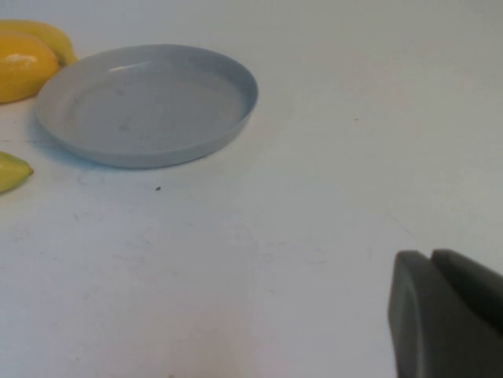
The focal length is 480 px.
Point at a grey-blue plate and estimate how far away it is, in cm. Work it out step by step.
Pixel: (150, 103)
Endpoints: (36, 118), (257, 96)
Size in pixels = √((257 - 36)² + (118 - 96)²) = 222 px
Real size ≈ 19.1 cm
Depth = focal length × real size / size in pixels = 480 × 19.1 / 222 = 41.3 cm
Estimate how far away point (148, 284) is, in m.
0.29
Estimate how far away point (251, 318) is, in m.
0.28
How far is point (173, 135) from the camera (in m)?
0.41
